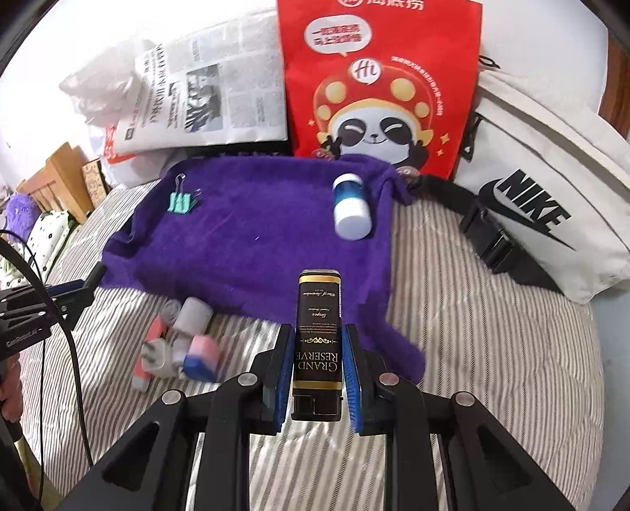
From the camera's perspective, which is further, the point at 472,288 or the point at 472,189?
the point at 472,189

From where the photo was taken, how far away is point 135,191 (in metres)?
0.394

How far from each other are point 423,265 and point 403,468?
22.4 cm

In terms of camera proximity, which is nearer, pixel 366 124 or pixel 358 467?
pixel 358 467

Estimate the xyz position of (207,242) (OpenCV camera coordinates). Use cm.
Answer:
(-12.4, -1.6, 27.3)

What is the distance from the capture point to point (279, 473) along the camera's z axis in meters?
0.129

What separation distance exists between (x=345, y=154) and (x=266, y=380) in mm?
300

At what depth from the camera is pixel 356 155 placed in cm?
30.1

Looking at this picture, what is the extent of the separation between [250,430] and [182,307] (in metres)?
0.169

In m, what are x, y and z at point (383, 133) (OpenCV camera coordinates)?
(0.084, -0.152, 0.277)

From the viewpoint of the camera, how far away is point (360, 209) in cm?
24.0

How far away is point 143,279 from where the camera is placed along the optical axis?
222 millimetres

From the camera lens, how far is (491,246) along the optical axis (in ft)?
0.727

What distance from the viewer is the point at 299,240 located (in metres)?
0.264

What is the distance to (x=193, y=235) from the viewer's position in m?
0.283

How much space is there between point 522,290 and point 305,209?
0.274 meters

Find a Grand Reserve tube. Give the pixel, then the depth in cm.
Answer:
[318,329], 11.7 cm

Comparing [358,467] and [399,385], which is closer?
[399,385]
